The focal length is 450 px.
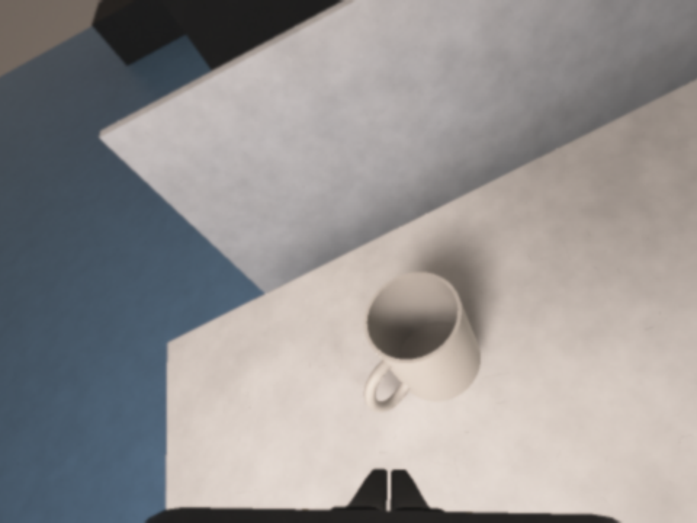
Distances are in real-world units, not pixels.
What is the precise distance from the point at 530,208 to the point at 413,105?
0.39 metres

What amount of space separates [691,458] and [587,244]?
0.690 feet

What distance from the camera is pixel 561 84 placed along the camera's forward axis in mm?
847

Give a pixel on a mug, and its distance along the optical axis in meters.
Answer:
(416, 331), 0.465 meters

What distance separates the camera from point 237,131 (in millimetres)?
763

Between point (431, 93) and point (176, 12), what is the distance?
3.297 feet

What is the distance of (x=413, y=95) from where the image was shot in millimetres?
789

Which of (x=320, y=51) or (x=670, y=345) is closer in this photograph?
(x=670, y=345)

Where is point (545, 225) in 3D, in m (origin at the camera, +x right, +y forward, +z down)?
(0.218, 0.478, -0.039)

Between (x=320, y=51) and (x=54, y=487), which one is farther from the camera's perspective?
(x=54, y=487)

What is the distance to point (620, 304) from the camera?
1.308 feet

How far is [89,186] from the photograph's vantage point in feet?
7.71

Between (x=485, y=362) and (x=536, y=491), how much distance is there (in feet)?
0.38

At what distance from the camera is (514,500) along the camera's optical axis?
0.35 metres

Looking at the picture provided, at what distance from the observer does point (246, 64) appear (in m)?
0.69

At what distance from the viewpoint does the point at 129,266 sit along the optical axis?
1825 mm

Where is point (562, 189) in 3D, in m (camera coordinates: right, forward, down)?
(0.247, 0.495, -0.083)

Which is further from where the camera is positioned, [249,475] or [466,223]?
[466,223]
